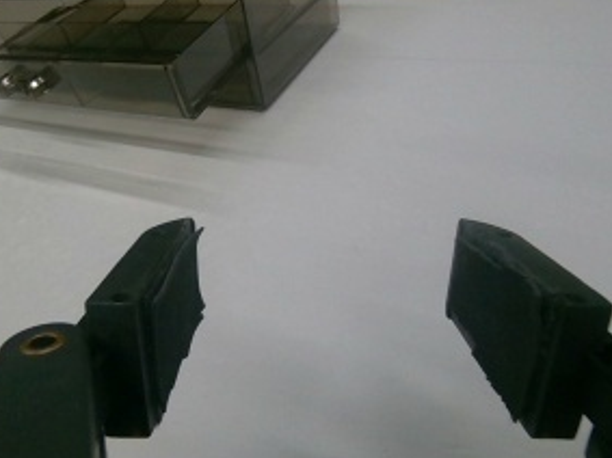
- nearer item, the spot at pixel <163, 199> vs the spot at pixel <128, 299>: spot at pixel <128, 299>
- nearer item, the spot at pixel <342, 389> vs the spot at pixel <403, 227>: spot at pixel <342, 389>
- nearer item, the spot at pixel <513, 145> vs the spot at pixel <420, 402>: spot at pixel <420, 402>
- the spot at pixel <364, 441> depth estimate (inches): 5
